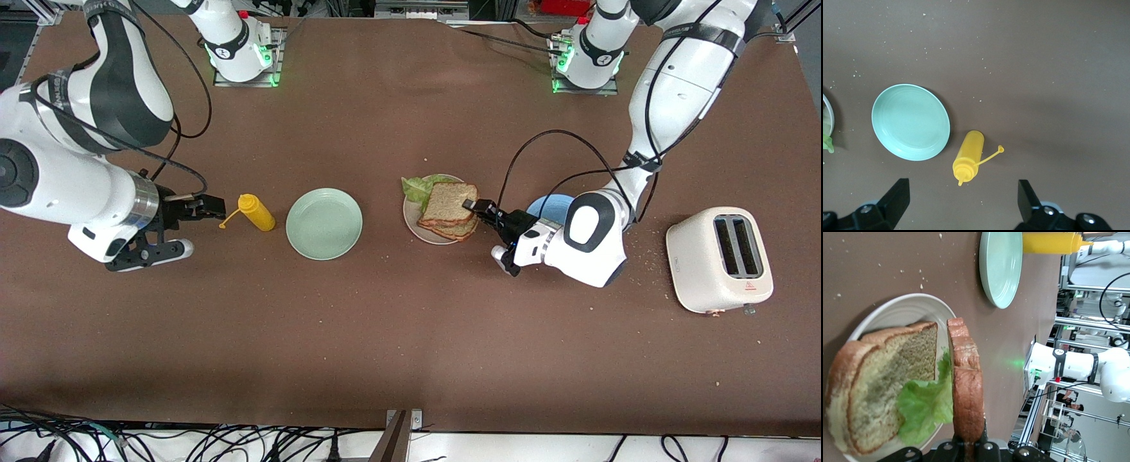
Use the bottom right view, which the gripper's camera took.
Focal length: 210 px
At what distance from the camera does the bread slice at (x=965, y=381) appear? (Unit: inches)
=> about 4.9 in
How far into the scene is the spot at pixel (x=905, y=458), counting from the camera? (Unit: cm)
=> about 10.6 cm
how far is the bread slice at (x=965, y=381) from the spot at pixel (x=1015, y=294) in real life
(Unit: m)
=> about 0.530 m
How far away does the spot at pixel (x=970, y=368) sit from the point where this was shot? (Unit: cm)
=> about 13.1 cm
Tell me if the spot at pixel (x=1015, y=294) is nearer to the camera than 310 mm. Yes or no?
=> no
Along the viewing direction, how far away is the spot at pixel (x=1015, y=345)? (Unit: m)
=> about 0.708 m
